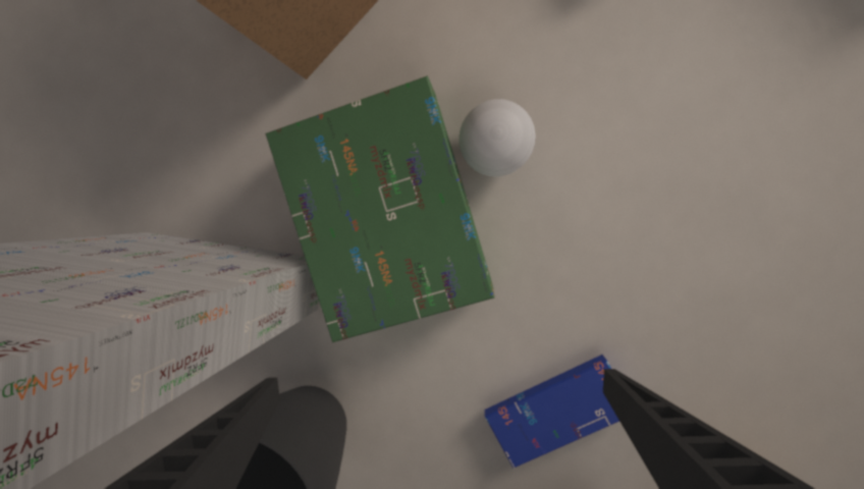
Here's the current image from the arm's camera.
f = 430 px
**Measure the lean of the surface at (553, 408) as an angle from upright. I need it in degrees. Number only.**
90

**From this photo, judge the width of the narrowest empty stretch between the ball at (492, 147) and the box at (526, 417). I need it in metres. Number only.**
0.102

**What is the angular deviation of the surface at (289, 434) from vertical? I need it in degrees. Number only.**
6

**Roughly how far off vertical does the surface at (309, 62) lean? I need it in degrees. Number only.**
0

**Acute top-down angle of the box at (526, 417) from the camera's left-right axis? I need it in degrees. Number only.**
29

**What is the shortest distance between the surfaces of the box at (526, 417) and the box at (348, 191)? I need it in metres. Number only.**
0.056

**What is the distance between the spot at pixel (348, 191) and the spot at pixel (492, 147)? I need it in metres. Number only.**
0.066

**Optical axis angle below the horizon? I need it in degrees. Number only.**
82

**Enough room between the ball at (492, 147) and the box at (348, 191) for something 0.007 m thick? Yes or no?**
no

